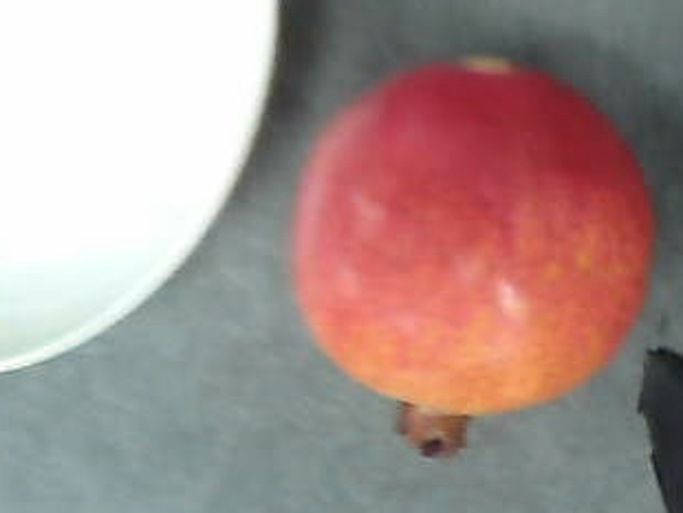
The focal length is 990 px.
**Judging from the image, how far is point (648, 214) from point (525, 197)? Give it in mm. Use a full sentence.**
The segment joining point (648, 214) and point (525, 197) has a length of 31 mm.

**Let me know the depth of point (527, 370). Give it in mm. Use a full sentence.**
From the viewpoint of this photo, point (527, 370) is 201 mm away.

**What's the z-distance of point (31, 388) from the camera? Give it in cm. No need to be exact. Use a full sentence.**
The distance from the camera to point (31, 388) is 31 cm.

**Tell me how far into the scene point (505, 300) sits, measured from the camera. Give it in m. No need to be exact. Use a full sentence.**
The range from the camera to point (505, 300) is 0.20 m.

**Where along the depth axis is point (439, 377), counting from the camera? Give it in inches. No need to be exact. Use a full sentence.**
Along the camera's viewing axis, point (439, 377) is 8 in out.

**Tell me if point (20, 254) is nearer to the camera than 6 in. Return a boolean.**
false

